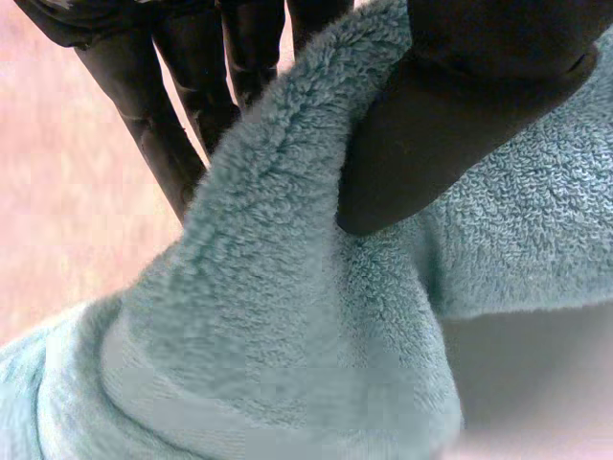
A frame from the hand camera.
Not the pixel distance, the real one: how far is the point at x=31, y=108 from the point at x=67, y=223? Just about 15.7cm.
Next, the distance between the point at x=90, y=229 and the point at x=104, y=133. It's about 13.7cm.
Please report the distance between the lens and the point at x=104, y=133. 52.7cm.
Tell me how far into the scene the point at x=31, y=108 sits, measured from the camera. 49.2cm, roughly.
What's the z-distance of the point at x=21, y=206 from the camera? It's about 49.8cm away.
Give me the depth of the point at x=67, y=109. 50.8cm or so.
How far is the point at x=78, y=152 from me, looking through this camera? 51.7cm from the camera.
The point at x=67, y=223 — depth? The point at x=67, y=223 sits about 51.9cm away.
